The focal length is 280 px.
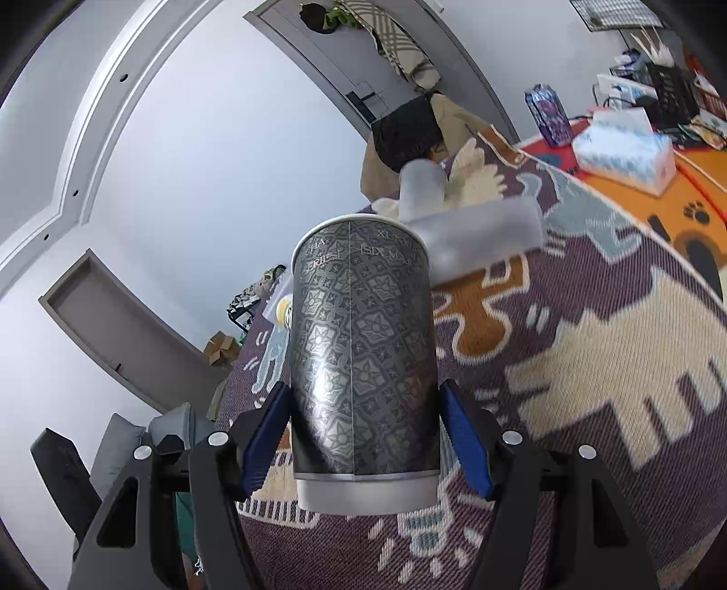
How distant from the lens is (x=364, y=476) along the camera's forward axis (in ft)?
0.271

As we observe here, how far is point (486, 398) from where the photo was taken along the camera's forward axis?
193 millimetres

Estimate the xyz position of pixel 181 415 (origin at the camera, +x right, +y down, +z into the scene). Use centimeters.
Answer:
(-108.8, 62.8, 132.8)

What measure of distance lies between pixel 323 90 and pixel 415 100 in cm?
87.5

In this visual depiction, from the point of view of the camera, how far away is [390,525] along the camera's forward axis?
166 mm

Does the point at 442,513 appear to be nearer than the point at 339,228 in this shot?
No

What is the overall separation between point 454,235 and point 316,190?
5.464ft

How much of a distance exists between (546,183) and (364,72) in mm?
1526

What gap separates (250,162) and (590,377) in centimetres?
197.6

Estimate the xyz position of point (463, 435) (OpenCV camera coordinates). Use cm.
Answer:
(3.3, 4.2, 8.2)

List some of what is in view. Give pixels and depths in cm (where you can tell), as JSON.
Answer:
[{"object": "tissue pack", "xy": [627, 157]}, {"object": "dark grey patterned paper cup", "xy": [364, 363], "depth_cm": 9.7}]

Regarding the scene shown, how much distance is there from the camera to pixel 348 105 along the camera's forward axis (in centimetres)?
133.2

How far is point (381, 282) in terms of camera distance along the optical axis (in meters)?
0.111

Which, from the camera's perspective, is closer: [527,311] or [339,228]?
[339,228]

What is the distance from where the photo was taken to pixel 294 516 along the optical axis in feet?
0.712

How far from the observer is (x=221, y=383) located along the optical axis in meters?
2.641

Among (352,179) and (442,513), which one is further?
(352,179)

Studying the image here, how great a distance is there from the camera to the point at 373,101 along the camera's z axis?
51.70 inches
